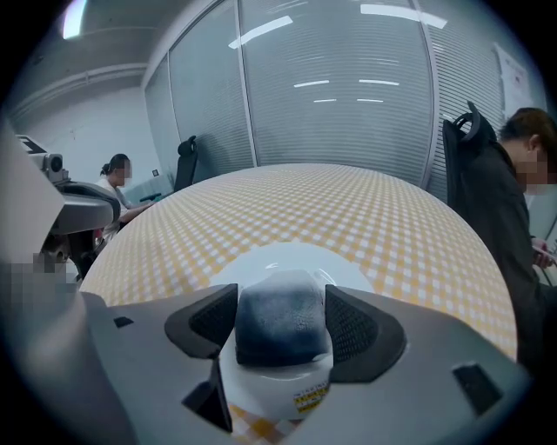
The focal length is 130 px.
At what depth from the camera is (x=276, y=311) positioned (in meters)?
0.083

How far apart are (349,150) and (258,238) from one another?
71.2cm

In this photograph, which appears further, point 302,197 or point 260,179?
point 260,179

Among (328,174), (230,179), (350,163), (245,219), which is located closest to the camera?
(245,219)

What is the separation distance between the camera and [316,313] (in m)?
0.082

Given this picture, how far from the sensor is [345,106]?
1.616ft

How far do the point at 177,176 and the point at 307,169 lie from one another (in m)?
1.369

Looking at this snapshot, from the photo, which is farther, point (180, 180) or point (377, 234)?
point (180, 180)

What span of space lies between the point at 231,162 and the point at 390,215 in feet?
3.691

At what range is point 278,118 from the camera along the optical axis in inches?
26.76

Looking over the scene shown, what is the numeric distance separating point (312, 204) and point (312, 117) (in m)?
0.642

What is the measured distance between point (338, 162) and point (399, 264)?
2.302ft

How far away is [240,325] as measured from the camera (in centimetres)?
8.1

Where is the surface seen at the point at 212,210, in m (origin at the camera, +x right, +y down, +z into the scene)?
(-0.153, -0.024, 0.286)

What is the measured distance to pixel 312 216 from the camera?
0.220 meters

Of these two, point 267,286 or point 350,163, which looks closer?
point 267,286

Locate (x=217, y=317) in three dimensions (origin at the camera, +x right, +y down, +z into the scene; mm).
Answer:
(-37, 57, 63)

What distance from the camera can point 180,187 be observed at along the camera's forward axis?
1099 mm

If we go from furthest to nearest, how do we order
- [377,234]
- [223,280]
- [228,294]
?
[377,234] > [223,280] > [228,294]

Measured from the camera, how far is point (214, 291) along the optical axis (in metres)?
0.073

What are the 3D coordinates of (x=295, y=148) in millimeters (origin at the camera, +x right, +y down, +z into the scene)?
(101, -444, 740)

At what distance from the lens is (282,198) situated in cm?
29.8

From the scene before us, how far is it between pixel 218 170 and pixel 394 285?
53.87 inches
